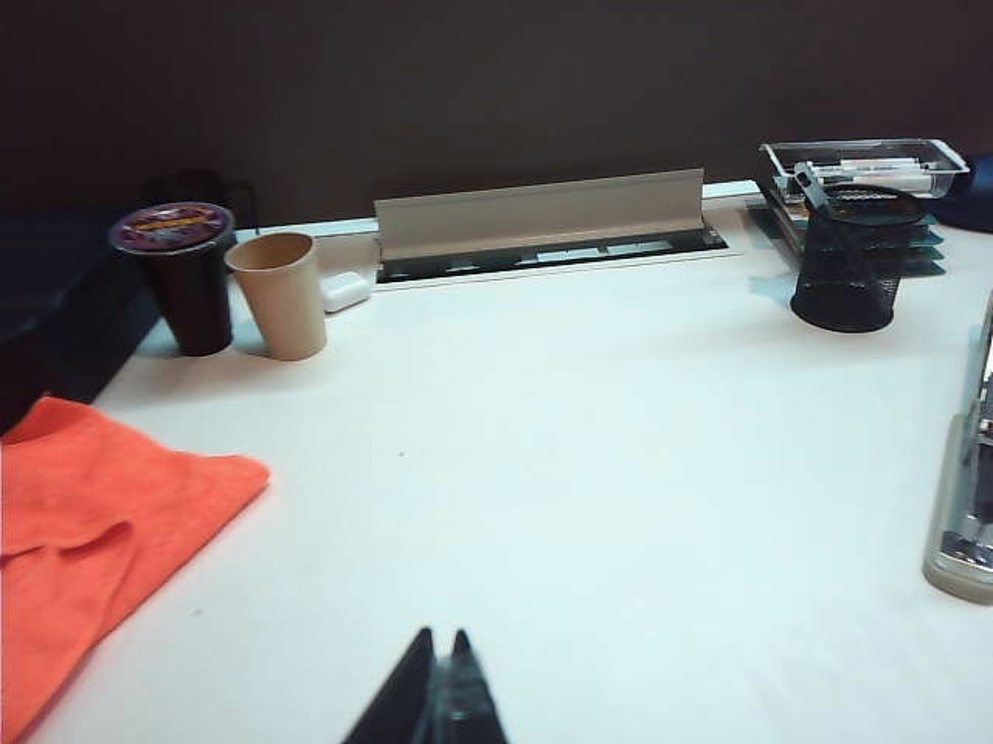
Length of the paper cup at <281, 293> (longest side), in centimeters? approx. 11.2 cm
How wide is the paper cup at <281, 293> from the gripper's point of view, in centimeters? approx. 6.1 cm
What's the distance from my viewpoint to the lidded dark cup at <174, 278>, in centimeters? approx. 57.3 cm
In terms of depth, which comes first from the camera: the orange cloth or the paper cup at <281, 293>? the orange cloth
